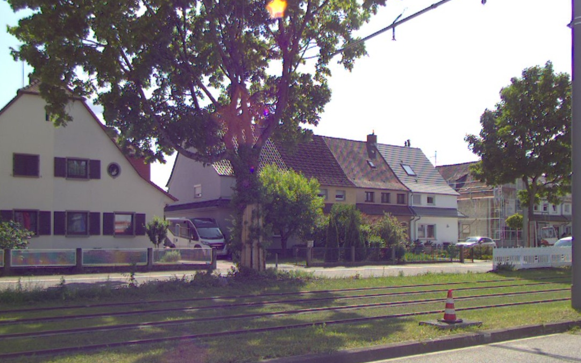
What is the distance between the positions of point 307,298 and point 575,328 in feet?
18.2

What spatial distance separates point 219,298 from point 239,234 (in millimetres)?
5515

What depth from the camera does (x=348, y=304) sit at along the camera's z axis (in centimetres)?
1154

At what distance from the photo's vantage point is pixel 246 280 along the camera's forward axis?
15373 mm

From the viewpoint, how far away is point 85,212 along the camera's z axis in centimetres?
2760

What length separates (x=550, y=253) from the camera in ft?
89.4

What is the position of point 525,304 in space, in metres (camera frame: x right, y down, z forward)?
(4.90, 2.50, 11.53)

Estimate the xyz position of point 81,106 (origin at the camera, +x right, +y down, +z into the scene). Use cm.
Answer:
(-1127, -389, 2794)

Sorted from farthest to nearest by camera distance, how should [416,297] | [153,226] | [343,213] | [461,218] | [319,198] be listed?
[461,218] → [319,198] → [343,213] → [153,226] → [416,297]

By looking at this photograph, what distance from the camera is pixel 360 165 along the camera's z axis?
4841 centimetres

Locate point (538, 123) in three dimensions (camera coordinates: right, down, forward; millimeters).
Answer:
(11338, -2486, 26084)

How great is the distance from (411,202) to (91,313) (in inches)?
1650

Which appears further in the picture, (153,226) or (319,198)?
(319,198)

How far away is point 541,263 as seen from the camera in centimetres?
2641

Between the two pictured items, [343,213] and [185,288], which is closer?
[185,288]

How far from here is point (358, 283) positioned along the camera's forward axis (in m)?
16.4

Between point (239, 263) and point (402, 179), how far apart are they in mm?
34206

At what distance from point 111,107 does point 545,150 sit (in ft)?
65.2

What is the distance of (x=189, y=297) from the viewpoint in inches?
488

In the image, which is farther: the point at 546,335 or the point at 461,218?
the point at 461,218

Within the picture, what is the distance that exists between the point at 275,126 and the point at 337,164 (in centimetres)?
2750

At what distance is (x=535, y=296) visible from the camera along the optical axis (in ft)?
44.2

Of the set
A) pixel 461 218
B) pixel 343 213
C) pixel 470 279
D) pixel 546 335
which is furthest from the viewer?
pixel 461 218
